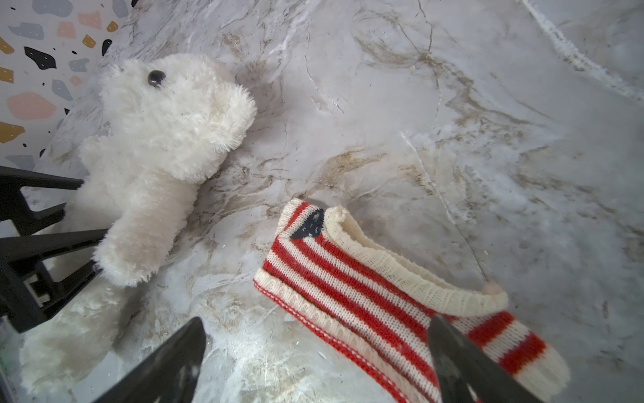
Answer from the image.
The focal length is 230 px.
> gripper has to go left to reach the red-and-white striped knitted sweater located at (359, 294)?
Nope.
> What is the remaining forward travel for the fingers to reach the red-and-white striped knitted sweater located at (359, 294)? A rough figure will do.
Around 6 centimetres.
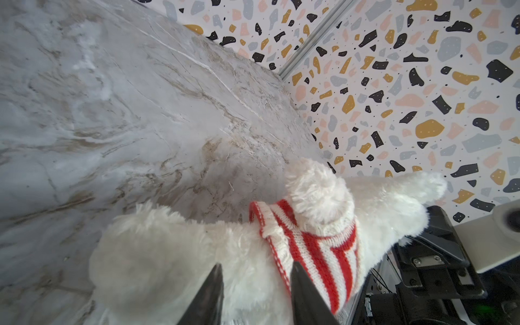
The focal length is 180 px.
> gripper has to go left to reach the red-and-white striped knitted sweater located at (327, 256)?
Nope.
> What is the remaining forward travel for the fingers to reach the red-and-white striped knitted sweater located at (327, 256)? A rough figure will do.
Around 3 centimetres.
